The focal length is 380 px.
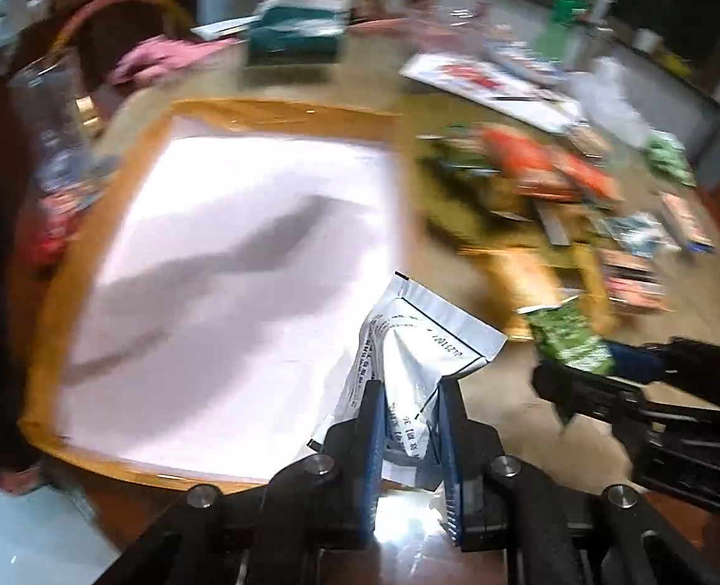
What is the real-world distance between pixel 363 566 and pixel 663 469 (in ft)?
0.564

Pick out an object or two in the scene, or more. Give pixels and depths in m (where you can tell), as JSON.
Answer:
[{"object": "round table", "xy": [537, 409]}, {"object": "green packet", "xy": [571, 337], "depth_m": 0.166}, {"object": "brown cardboard box", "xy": [102, 234], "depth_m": 0.234}, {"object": "crumpled silver snack packet", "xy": [419, 359], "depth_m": 0.136}, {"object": "tissue box", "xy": [295, 32], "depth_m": 0.428}]

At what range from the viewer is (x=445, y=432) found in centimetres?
9.6

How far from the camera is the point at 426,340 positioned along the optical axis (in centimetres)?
14.1

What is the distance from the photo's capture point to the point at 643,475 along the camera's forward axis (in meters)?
0.092

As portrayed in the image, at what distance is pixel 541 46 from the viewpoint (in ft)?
2.408

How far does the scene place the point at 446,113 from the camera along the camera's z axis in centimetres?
45.3

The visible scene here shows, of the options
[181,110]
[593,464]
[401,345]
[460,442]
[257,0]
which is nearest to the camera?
[460,442]

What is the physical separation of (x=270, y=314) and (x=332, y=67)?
476mm

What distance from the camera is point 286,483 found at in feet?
0.244

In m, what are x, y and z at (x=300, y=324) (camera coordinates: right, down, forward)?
(-0.037, 0.020, 0.236)

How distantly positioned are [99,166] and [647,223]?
2.009 feet

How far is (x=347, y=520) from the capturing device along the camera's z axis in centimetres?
6.7

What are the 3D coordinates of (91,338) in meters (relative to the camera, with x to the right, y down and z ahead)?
(-0.177, 0.028, 0.205)

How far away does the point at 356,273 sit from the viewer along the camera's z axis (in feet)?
0.867

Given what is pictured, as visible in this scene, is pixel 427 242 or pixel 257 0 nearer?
pixel 427 242

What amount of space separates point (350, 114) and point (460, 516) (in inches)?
13.29

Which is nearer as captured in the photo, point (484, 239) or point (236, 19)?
point (484, 239)
